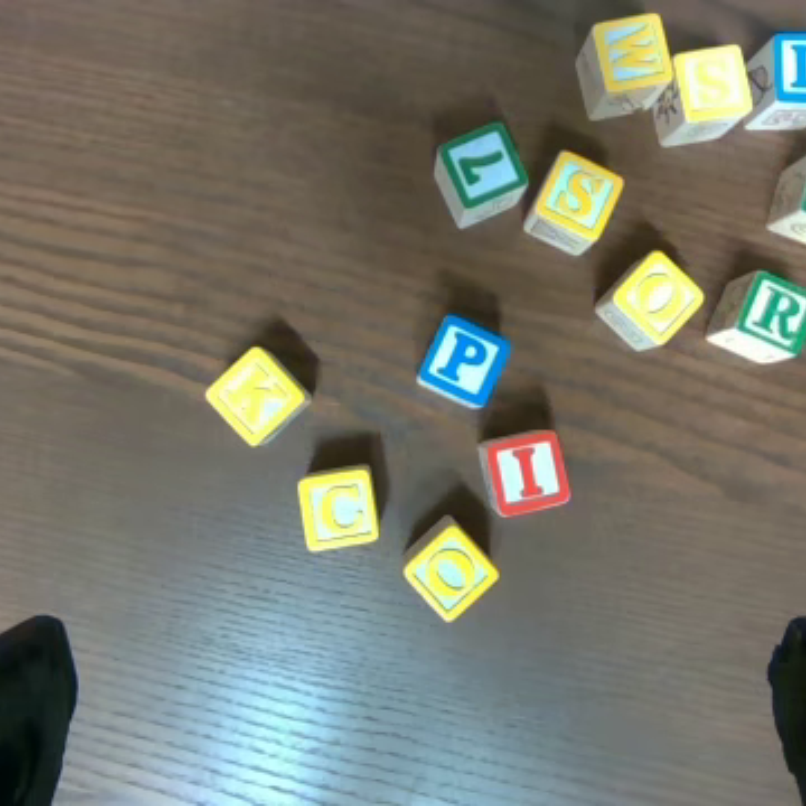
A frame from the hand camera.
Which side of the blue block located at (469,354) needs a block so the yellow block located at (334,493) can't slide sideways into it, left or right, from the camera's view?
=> Left.
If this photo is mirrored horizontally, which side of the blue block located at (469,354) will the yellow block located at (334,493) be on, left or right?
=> Right.
